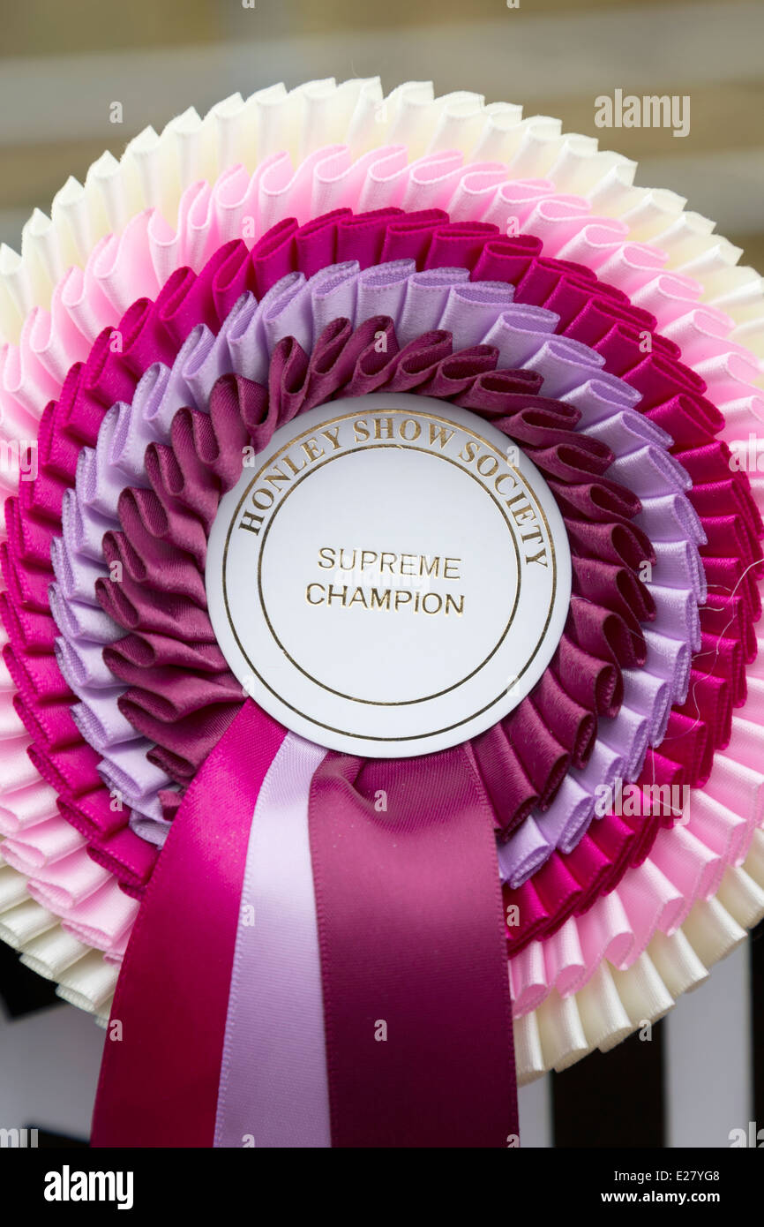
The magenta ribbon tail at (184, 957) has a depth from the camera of 29.3 cm.
